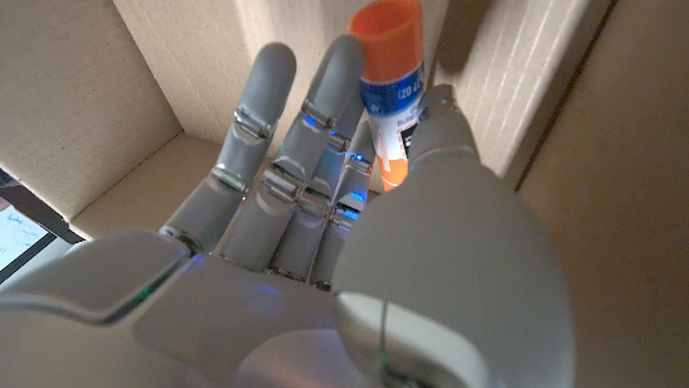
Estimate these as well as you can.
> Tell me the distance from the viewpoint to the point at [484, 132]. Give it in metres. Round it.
0.15 m
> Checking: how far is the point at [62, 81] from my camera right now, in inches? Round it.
8 in
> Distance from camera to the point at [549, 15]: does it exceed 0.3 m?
nope
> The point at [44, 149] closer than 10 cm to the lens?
nope
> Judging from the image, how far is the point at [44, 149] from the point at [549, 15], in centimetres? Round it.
31 cm
